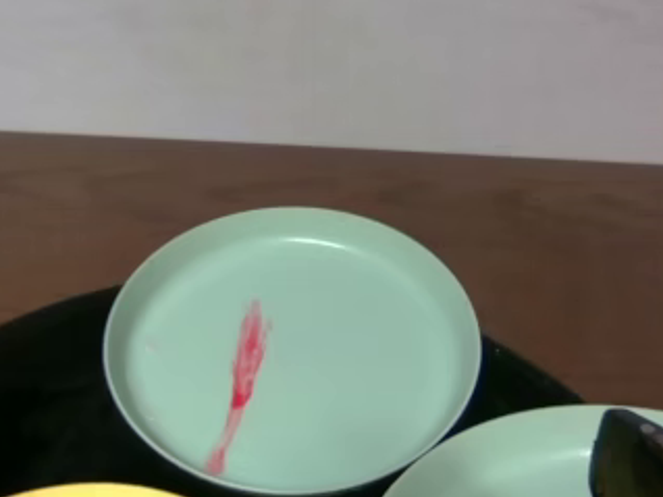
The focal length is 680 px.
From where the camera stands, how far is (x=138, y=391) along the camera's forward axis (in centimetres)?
32.5

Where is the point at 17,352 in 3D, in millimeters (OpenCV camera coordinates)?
(-170, 57, 347)

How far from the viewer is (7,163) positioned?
57.3 cm

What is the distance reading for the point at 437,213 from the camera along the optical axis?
1.742 ft

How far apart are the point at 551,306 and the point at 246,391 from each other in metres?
0.20

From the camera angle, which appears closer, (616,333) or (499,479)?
(499,479)

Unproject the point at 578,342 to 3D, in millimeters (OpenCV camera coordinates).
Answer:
(138, 53, 407)

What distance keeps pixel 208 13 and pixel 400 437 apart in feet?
1.35

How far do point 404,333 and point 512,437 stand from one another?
79 millimetres

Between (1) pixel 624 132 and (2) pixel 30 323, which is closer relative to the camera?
(2) pixel 30 323

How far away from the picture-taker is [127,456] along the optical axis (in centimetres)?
30.3

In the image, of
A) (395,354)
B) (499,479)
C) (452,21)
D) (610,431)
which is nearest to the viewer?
(610,431)

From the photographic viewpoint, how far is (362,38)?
0.58 m

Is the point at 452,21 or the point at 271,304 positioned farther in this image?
the point at 452,21

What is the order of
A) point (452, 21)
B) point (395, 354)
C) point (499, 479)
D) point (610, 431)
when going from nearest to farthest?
point (610, 431), point (499, 479), point (395, 354), point (452, 21)

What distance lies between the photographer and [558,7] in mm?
564

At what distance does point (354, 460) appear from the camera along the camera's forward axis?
1.001 ft

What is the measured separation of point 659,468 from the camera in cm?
8.7

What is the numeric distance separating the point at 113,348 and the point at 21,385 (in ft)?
0.18

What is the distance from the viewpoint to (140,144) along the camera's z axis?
2.042 feet

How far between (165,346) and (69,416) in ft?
0.20

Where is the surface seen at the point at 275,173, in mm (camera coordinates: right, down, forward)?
(-50, -65, 581)
